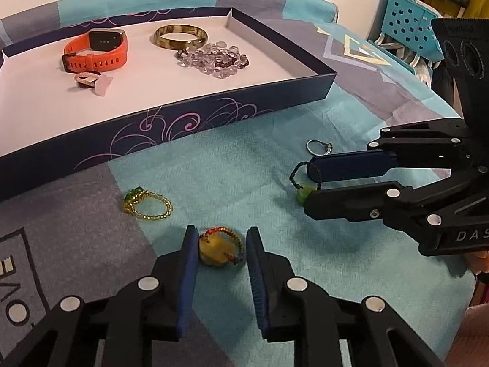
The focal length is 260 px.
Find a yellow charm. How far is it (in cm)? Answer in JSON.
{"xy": [218, 249], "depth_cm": 11.8}
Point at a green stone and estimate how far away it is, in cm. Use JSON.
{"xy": [146, 203], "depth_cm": 13.7}
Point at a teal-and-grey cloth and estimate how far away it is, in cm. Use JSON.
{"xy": [227, 168], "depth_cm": 16.2}
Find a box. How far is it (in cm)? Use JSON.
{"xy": [151, 134], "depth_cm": 15.3}
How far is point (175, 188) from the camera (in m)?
0.15
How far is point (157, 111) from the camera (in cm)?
14.1
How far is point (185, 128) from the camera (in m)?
0.17
